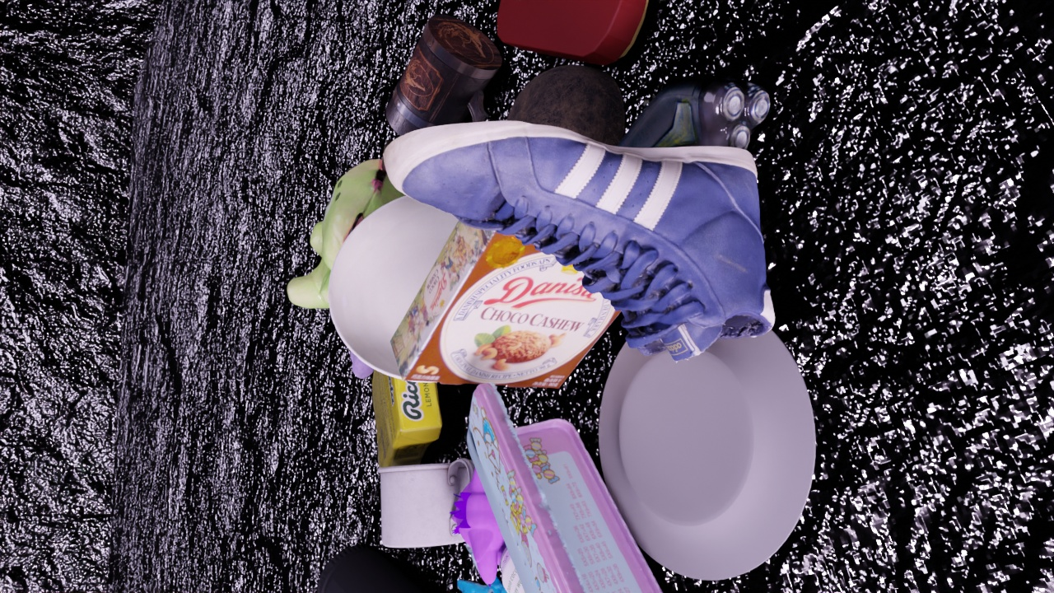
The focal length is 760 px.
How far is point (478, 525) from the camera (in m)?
0.559
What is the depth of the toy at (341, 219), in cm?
84.7
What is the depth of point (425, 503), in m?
0.631
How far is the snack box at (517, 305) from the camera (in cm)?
54.2
